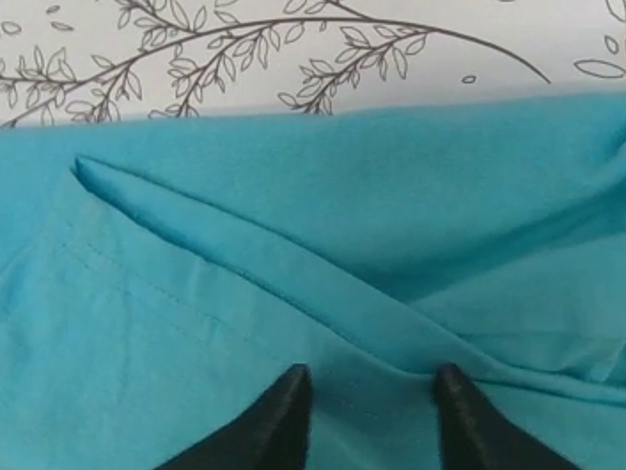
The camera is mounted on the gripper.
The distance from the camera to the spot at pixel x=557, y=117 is 15cm.
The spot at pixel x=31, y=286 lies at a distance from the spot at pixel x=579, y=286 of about 13cm.
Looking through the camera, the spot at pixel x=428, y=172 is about 15cm away.
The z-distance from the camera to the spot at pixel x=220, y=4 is 17cm.
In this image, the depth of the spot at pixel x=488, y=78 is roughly 16cm.
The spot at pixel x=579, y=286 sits 14cm from the camera.
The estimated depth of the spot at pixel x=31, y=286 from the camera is 18cm.
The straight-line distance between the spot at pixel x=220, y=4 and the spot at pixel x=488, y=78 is 7cm.
